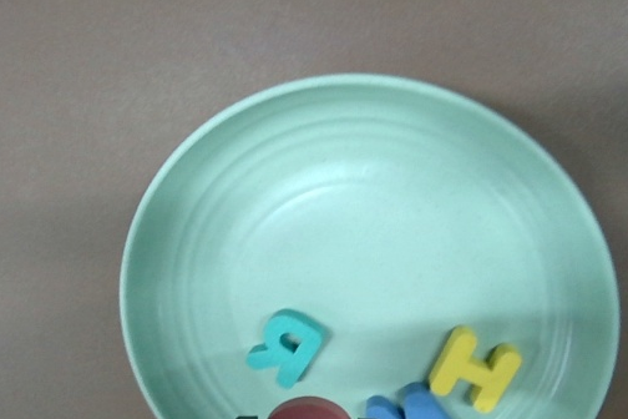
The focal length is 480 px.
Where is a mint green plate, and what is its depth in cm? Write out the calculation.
Position in the image: (378, 206)
Opposite edges: (128, 243), (618, 318)
Size in pixels = sqrt((618 - 128)^2 + (318 - 243)^2) = 496 px
Real size ≈ 18.9 cm
Distance from the camera = focal length * real size / size in pixels = 480 * 18.9 / 496 = 18.3 cm
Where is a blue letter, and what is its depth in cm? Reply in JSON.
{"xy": [423, 418], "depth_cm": 21.4}
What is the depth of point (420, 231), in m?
0.197
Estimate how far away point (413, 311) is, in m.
0.208
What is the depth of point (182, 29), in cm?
19.4
